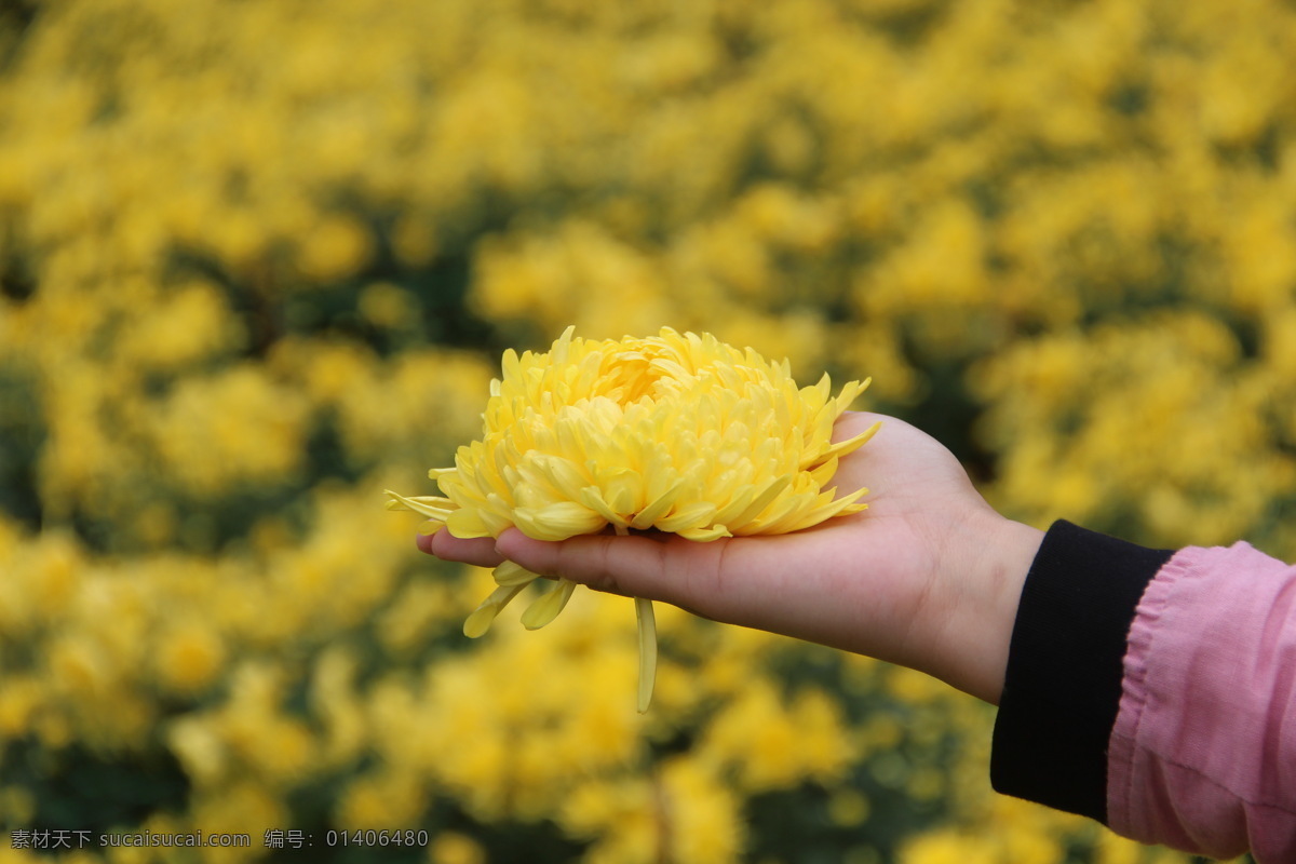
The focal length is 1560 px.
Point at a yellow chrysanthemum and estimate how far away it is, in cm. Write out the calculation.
Position in the image: (640, 456)
Edge pixels: (388, 502), (874, 429)
Span in pixels = sqrt((874 - 388)^2 + (502 - 429)^2) = 491 px
True span: about 14.4 cm
Depth = focal length * true span / span in pixels = 1560 * 14.4 / 491 = 45.8 cm
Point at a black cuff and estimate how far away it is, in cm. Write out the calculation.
Position in the image: (1068, 669)
Edge pixels: (1042, 804), (1096, 534)
Span in pixels = sqrt((1096 - 1042)^2 + (804 - 534)^2) = 275 px
True span: about 7.5 cm
Depth = focal length * true span / span in pixels = 1560 * 7.5 / 275 = 42.5 cm
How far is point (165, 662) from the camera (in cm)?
60.8
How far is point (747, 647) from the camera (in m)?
0.61
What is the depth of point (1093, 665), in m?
0.42
